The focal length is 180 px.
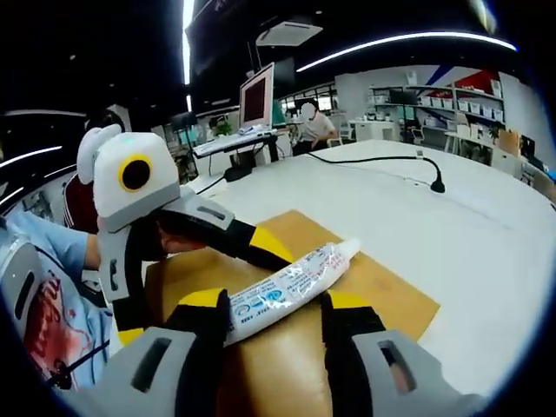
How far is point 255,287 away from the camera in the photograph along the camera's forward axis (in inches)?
4.78

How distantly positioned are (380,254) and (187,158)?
15.055 feet

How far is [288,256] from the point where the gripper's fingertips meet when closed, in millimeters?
25

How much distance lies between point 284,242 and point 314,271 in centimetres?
7.1

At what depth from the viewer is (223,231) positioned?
14.6 centimetres

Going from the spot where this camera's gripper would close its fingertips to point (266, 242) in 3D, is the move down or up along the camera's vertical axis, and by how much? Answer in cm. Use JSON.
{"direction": "up", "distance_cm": 2.7}

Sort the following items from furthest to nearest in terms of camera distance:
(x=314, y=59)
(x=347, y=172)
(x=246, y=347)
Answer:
(x=314, y=59) → (x=347, y=172) → (x=246, y=347)

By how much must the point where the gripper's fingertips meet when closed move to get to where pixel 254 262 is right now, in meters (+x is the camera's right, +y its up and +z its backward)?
(-0.029, 0.009, -0.023)

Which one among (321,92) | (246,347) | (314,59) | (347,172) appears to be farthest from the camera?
(321,92)

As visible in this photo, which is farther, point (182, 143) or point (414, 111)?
point (182, 143)

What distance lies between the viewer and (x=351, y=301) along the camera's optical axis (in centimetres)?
8.8

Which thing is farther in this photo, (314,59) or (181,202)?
(314,59)

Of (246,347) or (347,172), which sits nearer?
(246,347)

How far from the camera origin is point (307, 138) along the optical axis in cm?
225.4

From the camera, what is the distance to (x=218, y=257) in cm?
18.6

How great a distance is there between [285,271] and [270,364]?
70 mm

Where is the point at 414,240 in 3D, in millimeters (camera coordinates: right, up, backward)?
(178, -41, -184)

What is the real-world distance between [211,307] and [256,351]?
4.5cm

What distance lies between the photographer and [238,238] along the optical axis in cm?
14.5

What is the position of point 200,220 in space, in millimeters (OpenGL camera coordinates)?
(-64, -10, -146)

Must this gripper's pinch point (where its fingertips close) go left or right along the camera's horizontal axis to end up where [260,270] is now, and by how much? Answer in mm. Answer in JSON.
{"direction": "left", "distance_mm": 26}

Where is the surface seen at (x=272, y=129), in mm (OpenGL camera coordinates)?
(-11, 253, -556)

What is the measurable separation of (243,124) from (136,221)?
743 millimetres

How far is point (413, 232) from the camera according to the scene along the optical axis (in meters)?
0.197

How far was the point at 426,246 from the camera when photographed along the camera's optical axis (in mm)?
168

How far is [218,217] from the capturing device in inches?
6.23

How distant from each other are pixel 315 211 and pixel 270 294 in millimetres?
201
